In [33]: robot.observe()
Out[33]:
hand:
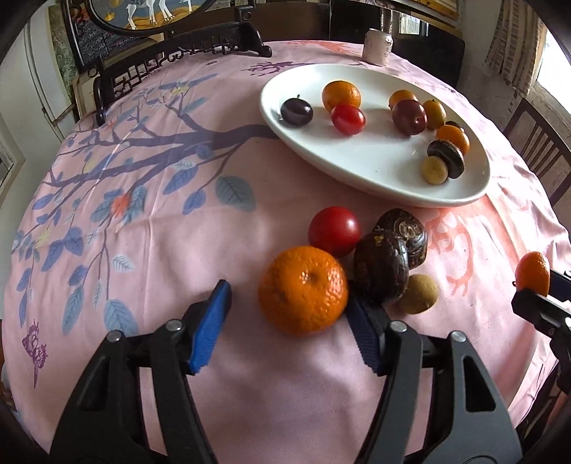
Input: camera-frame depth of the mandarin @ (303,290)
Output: It's about 88 mm away.
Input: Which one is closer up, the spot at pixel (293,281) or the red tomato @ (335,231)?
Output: The spot at pixel (293,281) is closer.
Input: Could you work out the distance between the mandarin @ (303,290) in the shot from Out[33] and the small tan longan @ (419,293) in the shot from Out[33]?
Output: Close to 62 mm.
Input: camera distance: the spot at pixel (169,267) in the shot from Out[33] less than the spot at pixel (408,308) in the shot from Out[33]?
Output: nope
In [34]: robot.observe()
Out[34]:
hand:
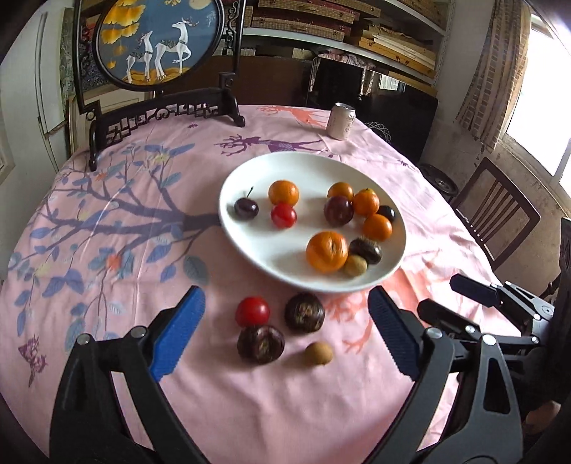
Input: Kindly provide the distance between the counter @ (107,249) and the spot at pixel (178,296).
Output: It comes to 127 mm.
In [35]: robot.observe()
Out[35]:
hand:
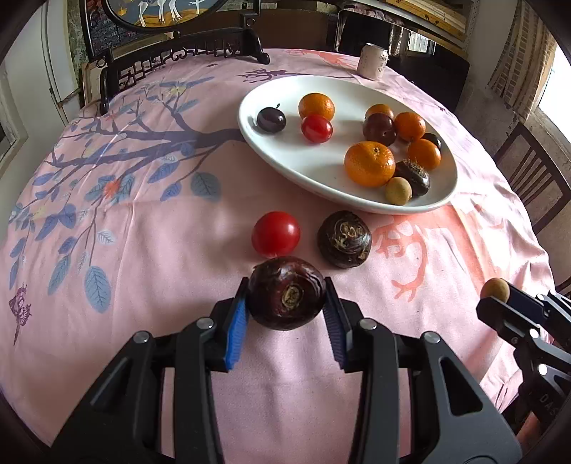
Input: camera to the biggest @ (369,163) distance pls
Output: 162 mm from the camera.
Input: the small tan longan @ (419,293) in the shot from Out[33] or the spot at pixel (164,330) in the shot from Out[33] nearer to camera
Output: It's the spot at pixel (164,330) in the shot from Out[33].
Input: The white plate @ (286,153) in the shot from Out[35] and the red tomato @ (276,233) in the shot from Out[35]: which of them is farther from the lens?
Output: The white plate is farther.
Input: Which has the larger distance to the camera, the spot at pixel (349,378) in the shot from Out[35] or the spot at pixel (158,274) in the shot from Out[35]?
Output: The spot at pixel (158,274) in the shot from Out[35], it's more distant.
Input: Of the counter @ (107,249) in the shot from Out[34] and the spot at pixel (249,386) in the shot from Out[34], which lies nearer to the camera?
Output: I'd say the spot at pixel (249,386) in the shot from Out[34].
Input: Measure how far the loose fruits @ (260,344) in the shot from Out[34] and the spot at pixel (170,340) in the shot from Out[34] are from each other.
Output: Straight line: 101 mm.
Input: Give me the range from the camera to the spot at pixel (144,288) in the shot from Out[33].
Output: The camera is 119 mm from the spot at pixel (144,288) in the shot from Out[33].
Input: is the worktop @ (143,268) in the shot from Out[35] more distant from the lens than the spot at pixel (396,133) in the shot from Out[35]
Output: nope
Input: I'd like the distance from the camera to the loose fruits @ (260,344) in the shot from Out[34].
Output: The camera is 158 mm from the loose fruits @ (260,344) in the shot from Out[34].
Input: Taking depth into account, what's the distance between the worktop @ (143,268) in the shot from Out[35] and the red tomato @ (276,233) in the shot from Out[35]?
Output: approx 102 mm
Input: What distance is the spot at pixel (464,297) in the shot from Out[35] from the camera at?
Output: Depth: 140 mm.
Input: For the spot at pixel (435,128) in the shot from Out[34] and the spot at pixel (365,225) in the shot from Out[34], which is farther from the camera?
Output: The spot at pixel (435,128) in the shot from Out[34] is the farther one.
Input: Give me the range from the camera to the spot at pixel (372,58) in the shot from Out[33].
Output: It's 358 mm away.
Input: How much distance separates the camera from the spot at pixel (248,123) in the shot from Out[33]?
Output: The camera is 205 mm from the spot at pixel (248,123) in the shot from Out[33].
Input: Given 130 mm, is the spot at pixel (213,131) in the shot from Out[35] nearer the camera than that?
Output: nope
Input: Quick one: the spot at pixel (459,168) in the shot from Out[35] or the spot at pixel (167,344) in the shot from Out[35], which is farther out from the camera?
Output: The spot at pixel (459,168) in the shot from Out[35] is further away.
